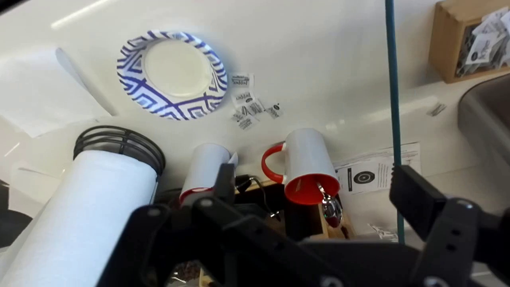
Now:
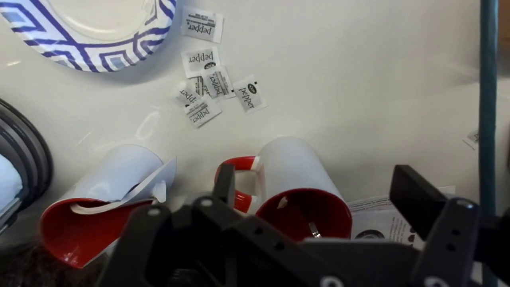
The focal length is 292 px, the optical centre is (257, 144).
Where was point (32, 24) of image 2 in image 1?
[151, 102]
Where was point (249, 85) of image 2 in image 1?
[274, 105]
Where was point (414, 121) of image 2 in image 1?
[386, 110]
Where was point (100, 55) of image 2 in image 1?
[188, 110]
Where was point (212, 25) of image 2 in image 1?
[247, 79]
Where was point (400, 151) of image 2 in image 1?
[379, 127]
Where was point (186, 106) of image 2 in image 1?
[238, 121]
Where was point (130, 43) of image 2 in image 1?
[203, 100]
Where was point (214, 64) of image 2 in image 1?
[251, 99]
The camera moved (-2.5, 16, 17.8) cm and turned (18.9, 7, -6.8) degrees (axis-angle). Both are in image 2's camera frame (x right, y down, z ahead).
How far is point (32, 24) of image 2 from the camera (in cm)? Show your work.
Same point in image 1: (151, 102)
Lens distortion: small
Without the rotation = (151, 102) rotated by (-18.9, -7, 6.8) degrees = (109, 184)
Disparity in y = 184 - 24 = 160 px
Pixels from centre = 184 - 144 = 40 px
Depth = (focal length * move down - pixels from centre * move ahead) / disparity = (292 * 16 - 40 * 17.8) / 160 = (4672 - 712) / 160 = 3960 / 160 = 24.8 cm
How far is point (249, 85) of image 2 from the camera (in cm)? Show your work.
Same point in image 1: (274, 105)
Lens distortion: small
Without the rotation = (274, 105) rotated by (-18.9, -7, 6.8) degrees = (237, 202)
Disparity in y = 202 - 85 = 117 px
Pixels from centre = 202 - 144 = 58 px
Depth = (focal length * move down - pixels from centre * move ahead) / disparity = (292 * 16 - 58 * 17.8) / 117 = (4672 - 1032.4) / 117 = 3639.6 / 117 = 31.1 cm
